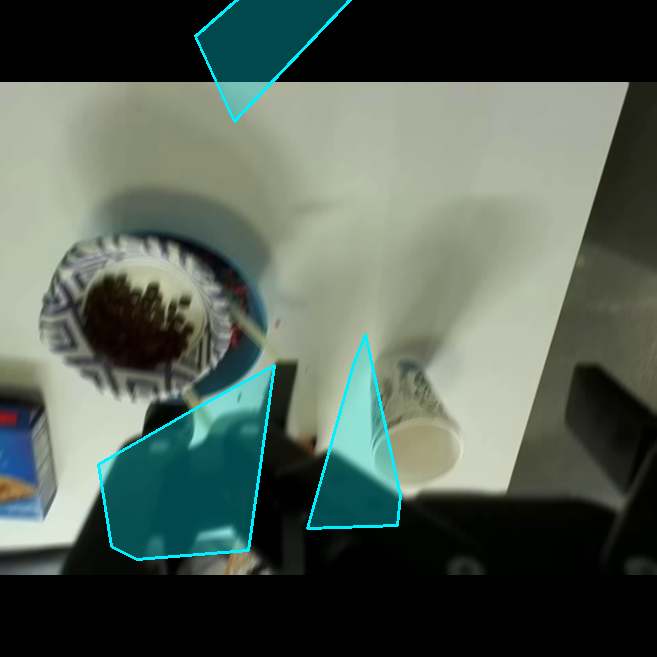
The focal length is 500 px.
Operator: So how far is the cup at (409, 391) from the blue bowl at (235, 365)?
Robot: Roughly 17.6 centimeters in a straight line.
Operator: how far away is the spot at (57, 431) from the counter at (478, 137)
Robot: roughly 55.3 centimeters
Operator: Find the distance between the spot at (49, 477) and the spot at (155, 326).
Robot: About 29.1 centimeters.
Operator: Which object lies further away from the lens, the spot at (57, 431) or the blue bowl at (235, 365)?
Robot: The more distant is the spot at (57, 431).
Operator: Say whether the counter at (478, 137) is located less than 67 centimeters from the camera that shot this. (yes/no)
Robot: yes
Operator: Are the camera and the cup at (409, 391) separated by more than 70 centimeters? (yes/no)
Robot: no
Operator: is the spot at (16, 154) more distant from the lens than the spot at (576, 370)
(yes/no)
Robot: yes
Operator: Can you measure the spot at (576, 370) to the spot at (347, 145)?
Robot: About 34.1 centimeters.
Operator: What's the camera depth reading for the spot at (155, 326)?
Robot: It's about 45.4 centimeters away.
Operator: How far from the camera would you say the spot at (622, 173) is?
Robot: Somewhere near 80.0 centimeters.
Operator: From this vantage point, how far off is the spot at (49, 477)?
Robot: 60.2 centimeters.
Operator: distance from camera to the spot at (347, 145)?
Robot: The spot at (347, 145) sits about 44.2 centimeters away.
